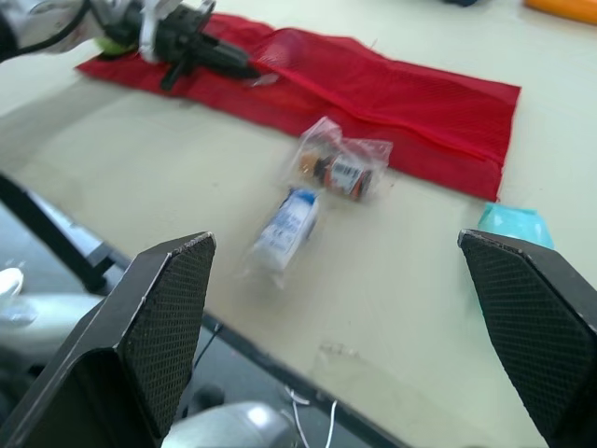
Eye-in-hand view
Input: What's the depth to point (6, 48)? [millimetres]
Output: 327
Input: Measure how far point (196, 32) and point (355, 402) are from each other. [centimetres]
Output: 37
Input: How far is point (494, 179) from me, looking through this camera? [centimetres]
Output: 30
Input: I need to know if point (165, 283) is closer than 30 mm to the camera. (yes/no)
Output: no
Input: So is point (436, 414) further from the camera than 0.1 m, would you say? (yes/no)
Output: yes
